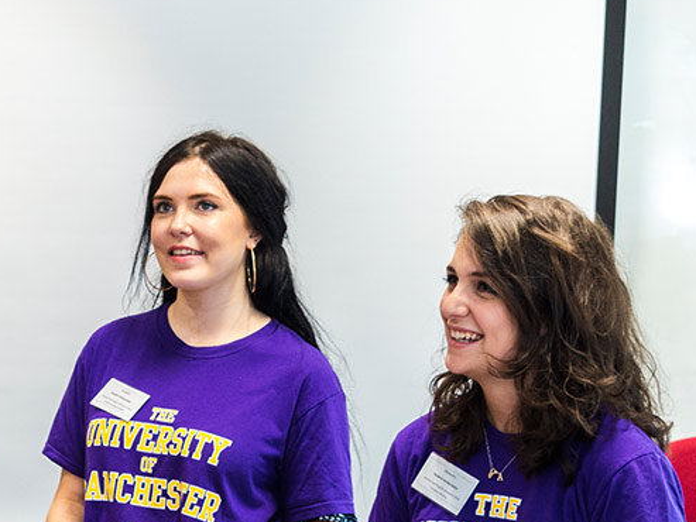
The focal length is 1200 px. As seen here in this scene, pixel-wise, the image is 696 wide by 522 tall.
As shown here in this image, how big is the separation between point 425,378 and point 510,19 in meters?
0.91

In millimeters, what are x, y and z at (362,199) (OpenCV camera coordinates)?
(30, -153, 3062)

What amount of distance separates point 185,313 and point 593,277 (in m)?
0.67

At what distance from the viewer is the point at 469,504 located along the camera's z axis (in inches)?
68.4

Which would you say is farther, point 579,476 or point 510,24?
point 510,24

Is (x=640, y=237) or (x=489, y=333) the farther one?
(x=640, y=237)

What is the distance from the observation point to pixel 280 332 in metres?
2.07

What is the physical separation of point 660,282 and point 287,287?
1.37 m

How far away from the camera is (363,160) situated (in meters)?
3.06

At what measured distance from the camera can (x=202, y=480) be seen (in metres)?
1.89

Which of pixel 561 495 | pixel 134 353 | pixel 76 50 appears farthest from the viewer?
pixel 76 50

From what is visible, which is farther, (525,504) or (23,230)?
(23,230)

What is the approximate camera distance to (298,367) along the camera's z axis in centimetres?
199

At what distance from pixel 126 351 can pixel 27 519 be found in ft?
3.93

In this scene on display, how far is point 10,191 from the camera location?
9.91 feet

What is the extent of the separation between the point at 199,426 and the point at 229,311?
0.23 meters

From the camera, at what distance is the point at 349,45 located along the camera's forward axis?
3052mm

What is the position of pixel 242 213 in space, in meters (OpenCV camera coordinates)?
(-0.18, -0.08, 2.09)

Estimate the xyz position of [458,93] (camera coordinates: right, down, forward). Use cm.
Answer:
(26, -41, 306)

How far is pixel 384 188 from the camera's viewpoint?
10.1ft

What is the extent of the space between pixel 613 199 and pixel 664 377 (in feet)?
1.64

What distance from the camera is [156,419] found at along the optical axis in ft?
6.33

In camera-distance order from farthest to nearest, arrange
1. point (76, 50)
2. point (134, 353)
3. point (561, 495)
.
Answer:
1. point (76, 50)
2. point (134, 353)
3. point (561, 495)
